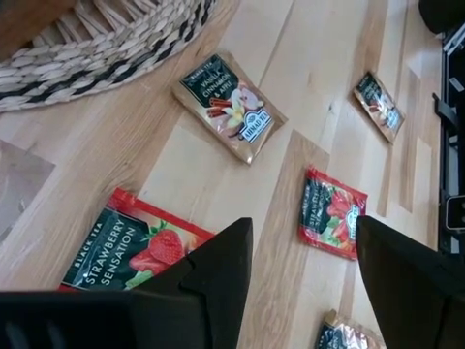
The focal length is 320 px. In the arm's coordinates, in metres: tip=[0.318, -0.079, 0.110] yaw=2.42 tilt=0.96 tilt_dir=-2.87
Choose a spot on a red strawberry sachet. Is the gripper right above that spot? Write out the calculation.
Red strawberry sachet: pixel (126, 254)
Going straight down, the gripper lands at: (183, 266)
Offset right in the picture ≈ -0.034 m
Offset up in the picture ≈ 0.004 m
Picture right, in the arm's axes = (cos(yaw), sin(yaw)) = (cos(2.42), sin(2.42)) = (-0.751, 0.661)
Picture up, in the arm's axes = (-sin(yaw), cos(yaw)) = (-0.661, -0.751)
Move = offset right × picture right + offset up × picture up = -0.034 × (-0.751, 0.661) + 0.004 × (-0.661, -0.751) = (0.023, -0.025) m
Target = tip + move = (0.318, -0.079) + (0.023, -0.025) = (0.341, -0.104) m
Distance to move = √(0.023² + (-0.025)²) = 0.034 m
Lined up (within 0.02 m)? 0.034 ≥ 0.02, so no
